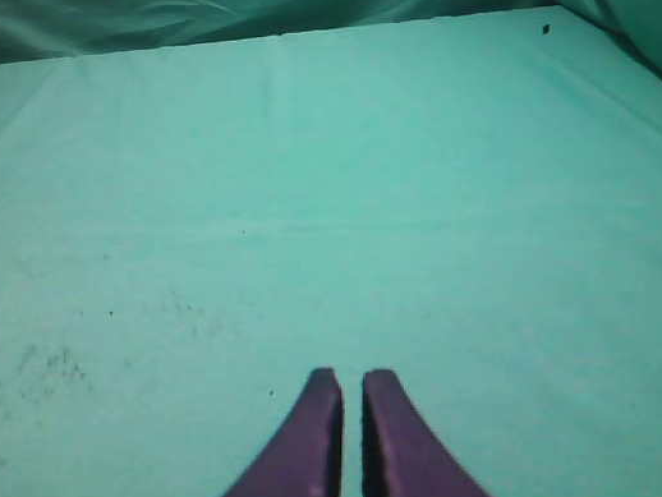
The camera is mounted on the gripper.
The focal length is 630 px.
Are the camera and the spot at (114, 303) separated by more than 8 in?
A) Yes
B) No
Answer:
A
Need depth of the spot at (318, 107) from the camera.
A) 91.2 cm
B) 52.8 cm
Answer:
B
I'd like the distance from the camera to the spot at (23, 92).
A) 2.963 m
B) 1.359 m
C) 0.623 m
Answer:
C
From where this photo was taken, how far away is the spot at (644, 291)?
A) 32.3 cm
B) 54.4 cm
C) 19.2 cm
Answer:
A
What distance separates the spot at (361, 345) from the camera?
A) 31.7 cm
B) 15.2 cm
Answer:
A
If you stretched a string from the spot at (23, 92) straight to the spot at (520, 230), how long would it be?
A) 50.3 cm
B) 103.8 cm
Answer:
A
